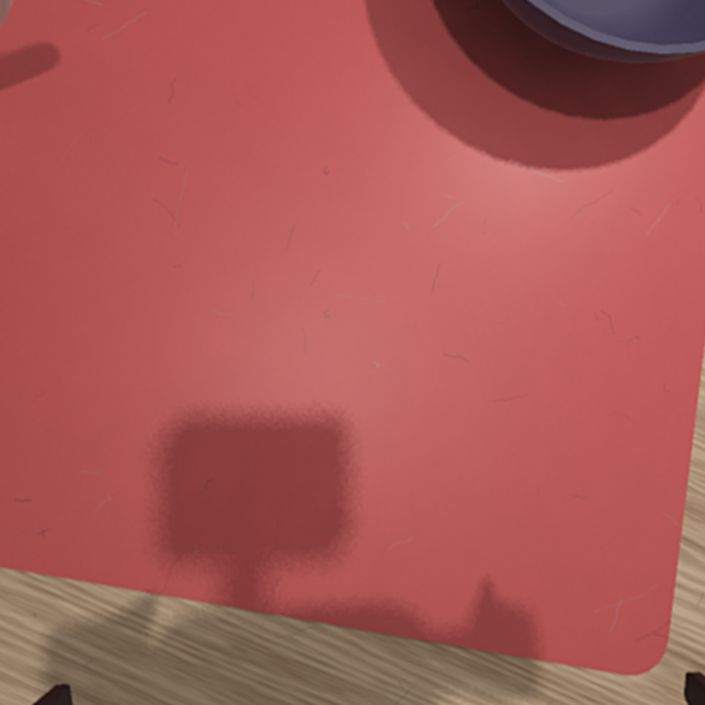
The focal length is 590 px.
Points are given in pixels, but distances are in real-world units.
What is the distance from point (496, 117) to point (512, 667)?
7.93 inches

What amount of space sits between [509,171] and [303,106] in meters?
0.082

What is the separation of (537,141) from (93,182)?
16.5cm

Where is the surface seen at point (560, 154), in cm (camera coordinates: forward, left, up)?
(22.7, -8.1, 7.7)

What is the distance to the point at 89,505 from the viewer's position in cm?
19.7

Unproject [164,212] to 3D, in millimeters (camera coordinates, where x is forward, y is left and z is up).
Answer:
(210, 67, 50)

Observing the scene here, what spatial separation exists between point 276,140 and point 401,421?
0.370ft

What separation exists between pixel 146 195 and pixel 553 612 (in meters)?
0.207

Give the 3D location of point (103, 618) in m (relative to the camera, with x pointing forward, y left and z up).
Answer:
(0.194, 0.081, -0.087)

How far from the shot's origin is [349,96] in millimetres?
221

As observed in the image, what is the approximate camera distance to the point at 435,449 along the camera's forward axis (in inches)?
8.25

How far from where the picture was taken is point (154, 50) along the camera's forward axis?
216mm

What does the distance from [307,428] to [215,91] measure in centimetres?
12.8

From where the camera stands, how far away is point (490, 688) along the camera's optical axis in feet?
0.666

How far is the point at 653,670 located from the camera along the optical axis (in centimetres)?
20.9

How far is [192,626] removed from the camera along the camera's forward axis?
19.6 centimetres

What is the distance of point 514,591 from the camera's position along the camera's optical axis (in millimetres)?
207

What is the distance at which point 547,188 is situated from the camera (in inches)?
8.85
